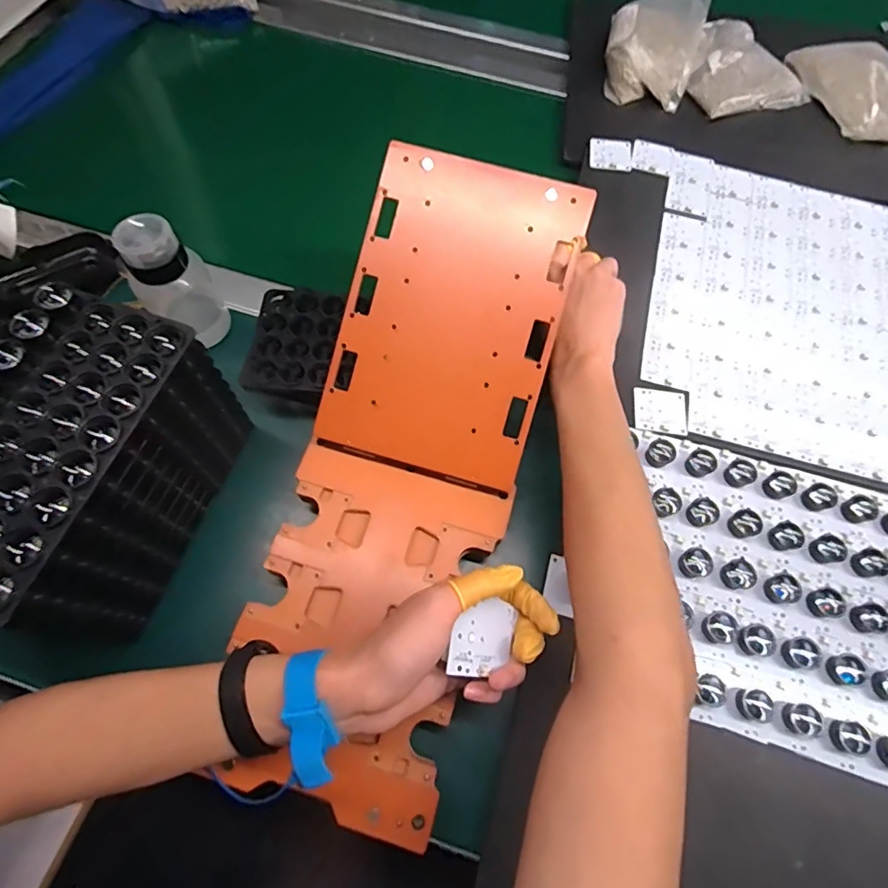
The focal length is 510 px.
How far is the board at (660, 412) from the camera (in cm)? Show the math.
Endpoints: (634, 412), (688, 412)
Real size ≈ 5.0 cm
Apparent size = 688 - 634 = 54 px
Depth = focal length × real size / apparent size = 510 × 5.0 / 54 = 47.2 cm
